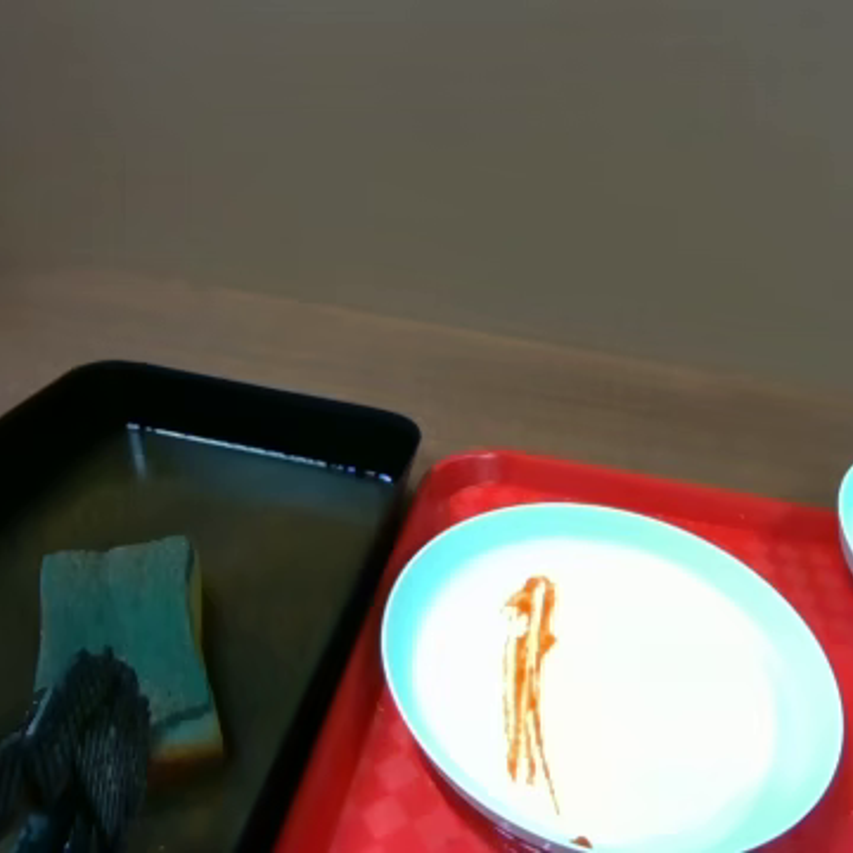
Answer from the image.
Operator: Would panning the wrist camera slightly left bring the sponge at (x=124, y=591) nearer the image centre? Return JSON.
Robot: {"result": "yes"}
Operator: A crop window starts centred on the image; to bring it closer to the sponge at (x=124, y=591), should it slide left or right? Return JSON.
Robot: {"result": "left"}
